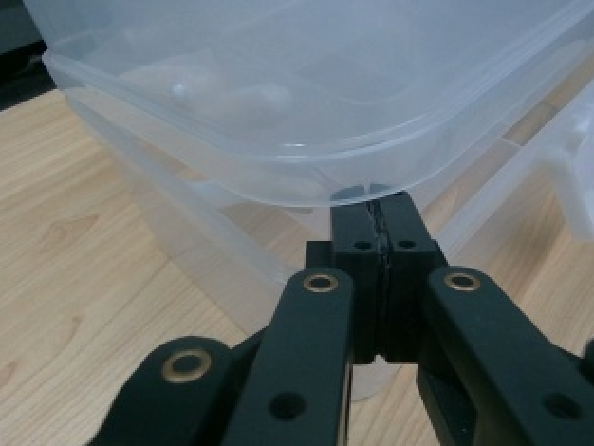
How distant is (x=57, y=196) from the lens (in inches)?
11.74

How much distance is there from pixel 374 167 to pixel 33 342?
8.27 inches

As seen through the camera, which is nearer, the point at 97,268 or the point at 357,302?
the point at 357,302

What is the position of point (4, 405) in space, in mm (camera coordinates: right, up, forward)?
(-134, -84, 202)

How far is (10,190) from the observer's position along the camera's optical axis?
306mm

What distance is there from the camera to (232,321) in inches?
8.68

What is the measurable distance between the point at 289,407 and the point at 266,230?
21.4 centimetres

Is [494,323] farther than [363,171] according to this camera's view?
No

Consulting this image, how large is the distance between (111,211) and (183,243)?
0.092 metres

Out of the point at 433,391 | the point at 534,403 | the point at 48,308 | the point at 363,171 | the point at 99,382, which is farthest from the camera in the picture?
the point at 48,308

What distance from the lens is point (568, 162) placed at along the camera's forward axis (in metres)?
0.163

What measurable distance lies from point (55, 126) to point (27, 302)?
0.180m

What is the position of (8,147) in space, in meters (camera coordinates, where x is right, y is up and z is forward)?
(-0.226, 0.060, 0.343)

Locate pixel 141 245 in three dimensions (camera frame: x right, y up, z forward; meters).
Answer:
(-0.095, -0.014, 0.262)

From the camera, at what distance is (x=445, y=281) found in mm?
75

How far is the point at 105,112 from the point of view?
0.581ft

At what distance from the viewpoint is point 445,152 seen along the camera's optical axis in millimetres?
119

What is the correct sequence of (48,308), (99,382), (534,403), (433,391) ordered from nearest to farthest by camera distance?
1. (534,403)
2. (433,391)
3. (99,382)
4. (48,308)

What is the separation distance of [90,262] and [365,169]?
0.694 feet

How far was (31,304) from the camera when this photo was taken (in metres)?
0.239

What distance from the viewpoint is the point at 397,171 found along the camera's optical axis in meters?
0.106
